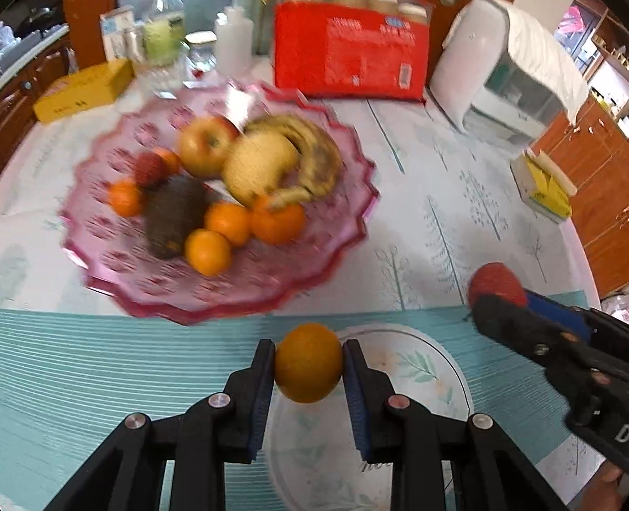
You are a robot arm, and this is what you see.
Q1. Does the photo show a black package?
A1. no

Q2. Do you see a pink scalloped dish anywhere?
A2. yes

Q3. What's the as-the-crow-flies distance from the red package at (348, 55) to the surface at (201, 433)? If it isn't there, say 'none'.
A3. 45.2 cm

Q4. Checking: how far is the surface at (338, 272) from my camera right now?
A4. 26.2 cm

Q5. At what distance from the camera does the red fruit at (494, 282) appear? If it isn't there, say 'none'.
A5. 11.2 cm

